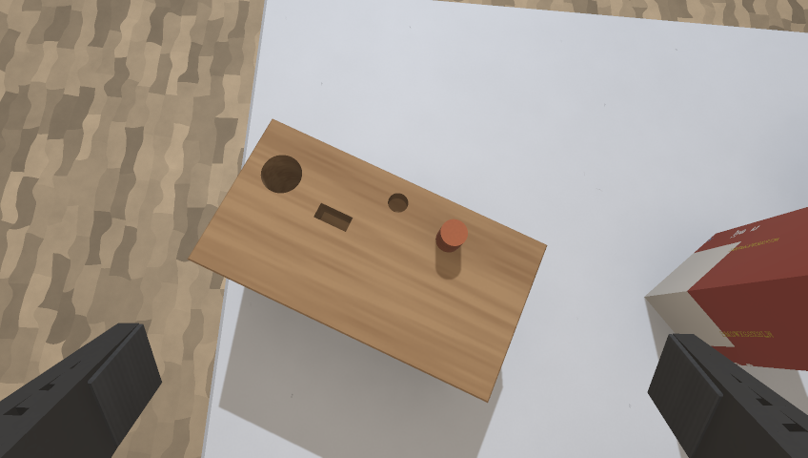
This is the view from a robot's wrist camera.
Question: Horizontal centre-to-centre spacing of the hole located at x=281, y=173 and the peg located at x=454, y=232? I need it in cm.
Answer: 6 cm

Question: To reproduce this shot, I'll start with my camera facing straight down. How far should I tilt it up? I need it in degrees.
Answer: 14°

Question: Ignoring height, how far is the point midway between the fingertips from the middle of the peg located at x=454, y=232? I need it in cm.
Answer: 4 cm

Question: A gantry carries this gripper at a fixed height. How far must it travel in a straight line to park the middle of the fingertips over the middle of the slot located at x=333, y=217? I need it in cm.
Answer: 5 cm

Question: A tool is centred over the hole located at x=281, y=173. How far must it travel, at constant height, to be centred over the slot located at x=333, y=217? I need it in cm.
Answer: 2 cm

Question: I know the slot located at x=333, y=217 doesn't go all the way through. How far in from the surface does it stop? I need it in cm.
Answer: 1 cm

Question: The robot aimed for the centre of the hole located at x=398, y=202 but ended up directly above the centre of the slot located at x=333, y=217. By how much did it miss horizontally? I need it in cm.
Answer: 2 cm

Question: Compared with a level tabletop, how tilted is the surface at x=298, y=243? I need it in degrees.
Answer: 0°

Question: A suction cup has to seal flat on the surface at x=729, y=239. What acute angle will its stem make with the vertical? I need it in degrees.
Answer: 90°

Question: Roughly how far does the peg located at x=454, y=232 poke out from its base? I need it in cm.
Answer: 1 cm

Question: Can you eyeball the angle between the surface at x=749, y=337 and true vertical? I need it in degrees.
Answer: 0°

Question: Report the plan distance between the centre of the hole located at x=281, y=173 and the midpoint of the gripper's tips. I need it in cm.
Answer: 7 cm

